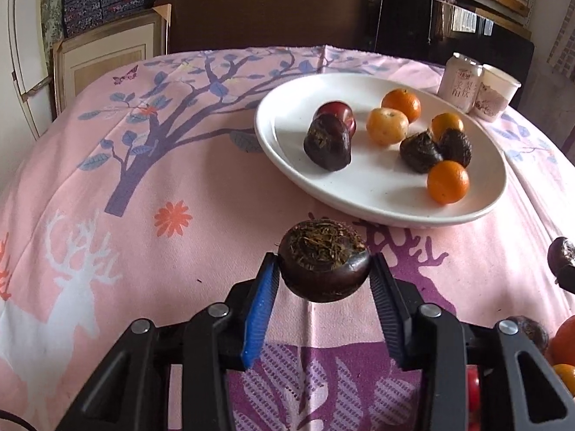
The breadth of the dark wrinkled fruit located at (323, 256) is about 38 mm.
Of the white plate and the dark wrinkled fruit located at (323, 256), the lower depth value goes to the dark wrinkled fruit.
